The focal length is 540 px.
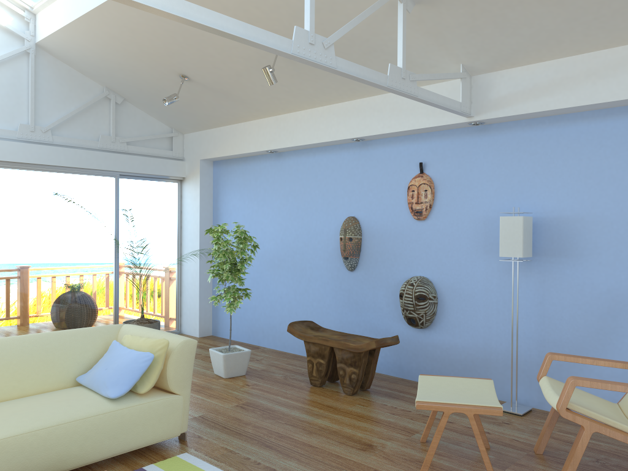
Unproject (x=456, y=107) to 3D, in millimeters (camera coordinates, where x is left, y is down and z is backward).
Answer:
(-1073, -962, -4094)

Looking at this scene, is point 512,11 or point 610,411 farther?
point 512,11

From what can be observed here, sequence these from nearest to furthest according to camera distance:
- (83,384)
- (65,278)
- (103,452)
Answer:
1. (103,452)
2. (83,384)
3. (65,278)

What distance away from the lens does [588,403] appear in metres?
3.01

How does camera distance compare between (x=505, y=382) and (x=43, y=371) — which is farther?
(x=505, y=382)

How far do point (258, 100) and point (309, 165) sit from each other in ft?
2.76

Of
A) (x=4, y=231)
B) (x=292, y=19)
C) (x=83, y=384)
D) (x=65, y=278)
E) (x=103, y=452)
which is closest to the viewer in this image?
(x=103, y=452)

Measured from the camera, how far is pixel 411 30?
3.93 m

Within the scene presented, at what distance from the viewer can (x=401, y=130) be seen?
15.4ft

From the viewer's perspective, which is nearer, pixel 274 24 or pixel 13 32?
pixel 274 24

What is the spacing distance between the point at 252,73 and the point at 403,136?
152 cm

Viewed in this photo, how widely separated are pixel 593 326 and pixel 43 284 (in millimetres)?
5183

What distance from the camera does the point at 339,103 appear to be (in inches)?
204

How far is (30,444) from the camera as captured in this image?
268 centimetres

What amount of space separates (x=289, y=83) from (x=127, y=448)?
3.40 meters

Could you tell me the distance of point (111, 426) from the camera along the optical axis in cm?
298

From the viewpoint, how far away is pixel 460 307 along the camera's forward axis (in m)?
4.54

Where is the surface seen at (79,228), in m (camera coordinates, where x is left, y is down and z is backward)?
(2.59, -0.08, -6.00)

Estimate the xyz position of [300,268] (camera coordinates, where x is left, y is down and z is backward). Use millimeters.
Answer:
(148, 351, -5816)

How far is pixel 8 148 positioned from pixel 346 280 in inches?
142

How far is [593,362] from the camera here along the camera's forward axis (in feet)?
10.5

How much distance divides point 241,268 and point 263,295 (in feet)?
4.56

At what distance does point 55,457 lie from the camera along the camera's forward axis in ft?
9.07
